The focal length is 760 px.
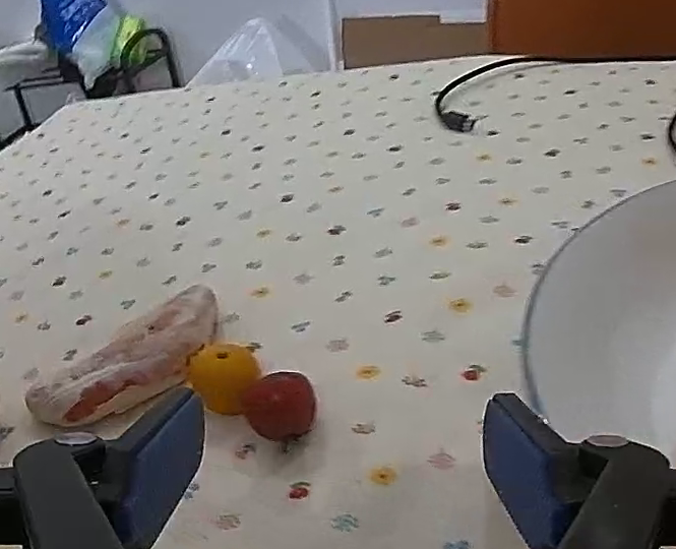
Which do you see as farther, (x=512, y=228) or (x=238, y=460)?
(x=512, y=228)

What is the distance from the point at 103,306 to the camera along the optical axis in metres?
0.341

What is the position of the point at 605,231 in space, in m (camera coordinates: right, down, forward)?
(0.094, -0.014, 0.255)

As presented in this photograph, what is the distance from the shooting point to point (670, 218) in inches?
10.33

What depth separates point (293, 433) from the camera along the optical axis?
0.803ft

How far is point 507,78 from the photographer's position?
0.491 meters

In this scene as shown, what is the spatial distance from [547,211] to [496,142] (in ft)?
0.272

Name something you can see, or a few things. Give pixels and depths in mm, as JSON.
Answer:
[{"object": "white shallow plate", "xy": [646, 254], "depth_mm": 256}]

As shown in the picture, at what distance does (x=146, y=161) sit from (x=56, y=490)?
1.399ft

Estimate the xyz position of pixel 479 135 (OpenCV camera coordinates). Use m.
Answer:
(0.081, -0.079, 0.424)

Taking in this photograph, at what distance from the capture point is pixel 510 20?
0.539 metres

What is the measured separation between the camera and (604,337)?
0.232m

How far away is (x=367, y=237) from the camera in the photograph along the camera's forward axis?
0.353 m

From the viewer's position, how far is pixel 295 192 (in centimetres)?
40.1

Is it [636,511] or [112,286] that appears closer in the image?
[636,511]

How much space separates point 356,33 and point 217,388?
1.588 m

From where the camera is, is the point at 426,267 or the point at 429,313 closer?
the point at 429,313

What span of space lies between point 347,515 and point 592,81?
0.355 metres
